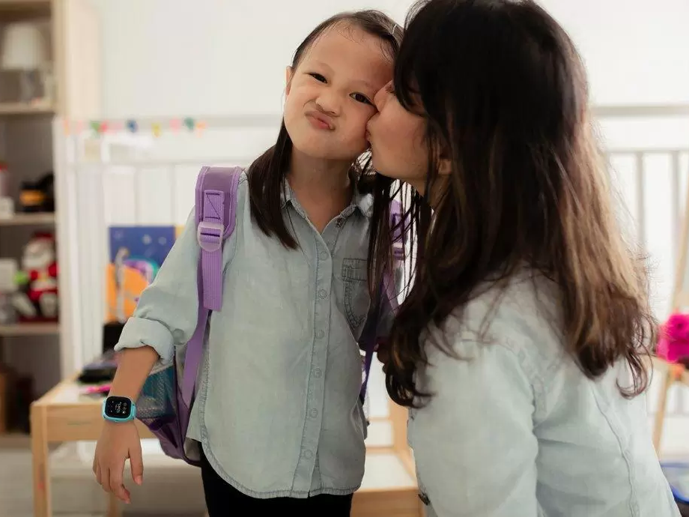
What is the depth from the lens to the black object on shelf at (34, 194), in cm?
302.3
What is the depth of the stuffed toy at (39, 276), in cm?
301.0
